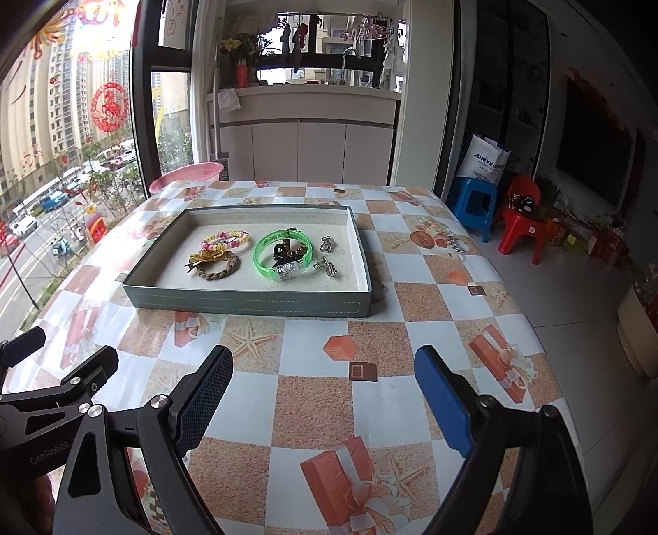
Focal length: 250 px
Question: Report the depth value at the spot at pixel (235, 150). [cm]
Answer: Approximately 140.3 cm.

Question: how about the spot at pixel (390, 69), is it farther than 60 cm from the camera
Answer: Yep

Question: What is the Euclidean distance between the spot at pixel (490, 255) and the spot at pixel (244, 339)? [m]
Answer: Estimated: 1.727 m.

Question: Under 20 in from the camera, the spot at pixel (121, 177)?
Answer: Nope

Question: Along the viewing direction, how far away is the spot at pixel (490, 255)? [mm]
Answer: It's roughly 1443 mm from the lens.

